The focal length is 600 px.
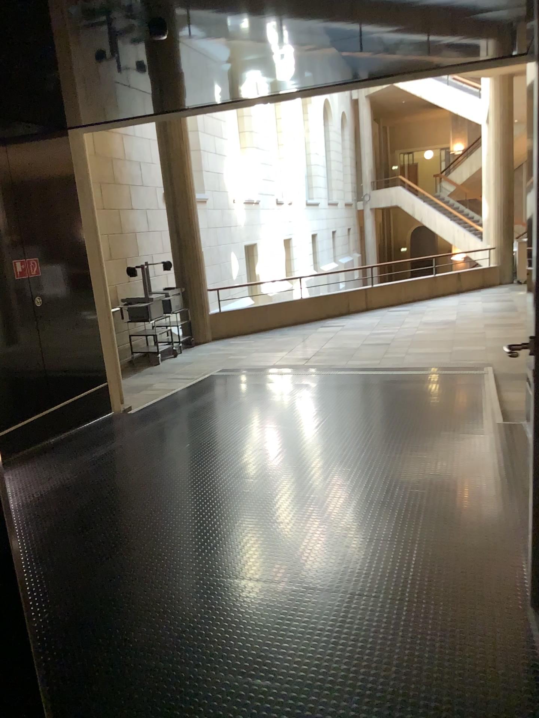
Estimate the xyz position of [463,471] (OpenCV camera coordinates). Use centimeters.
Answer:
(124, 77, 381)

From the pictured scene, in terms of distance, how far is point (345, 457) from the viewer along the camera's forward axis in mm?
4270

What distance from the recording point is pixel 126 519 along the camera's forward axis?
3.51 metres

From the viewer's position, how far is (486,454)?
4020mm

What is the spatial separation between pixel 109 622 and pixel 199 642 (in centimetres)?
42

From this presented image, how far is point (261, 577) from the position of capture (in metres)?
2.77

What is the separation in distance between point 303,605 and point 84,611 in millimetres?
936

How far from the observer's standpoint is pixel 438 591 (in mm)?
2553

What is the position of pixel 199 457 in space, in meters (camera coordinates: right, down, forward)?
(-0.51, 0.78, 4.39)

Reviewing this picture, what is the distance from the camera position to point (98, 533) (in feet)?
10.9

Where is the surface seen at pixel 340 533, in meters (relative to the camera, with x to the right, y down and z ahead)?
(0.38, 0.97, 3.20)

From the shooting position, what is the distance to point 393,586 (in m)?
2.62

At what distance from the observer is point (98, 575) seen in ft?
9.36

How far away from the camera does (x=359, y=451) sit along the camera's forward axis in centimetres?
434

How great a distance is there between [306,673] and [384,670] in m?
0.27

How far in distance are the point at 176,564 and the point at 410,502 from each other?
1404mm

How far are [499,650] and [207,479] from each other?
2.29 metres
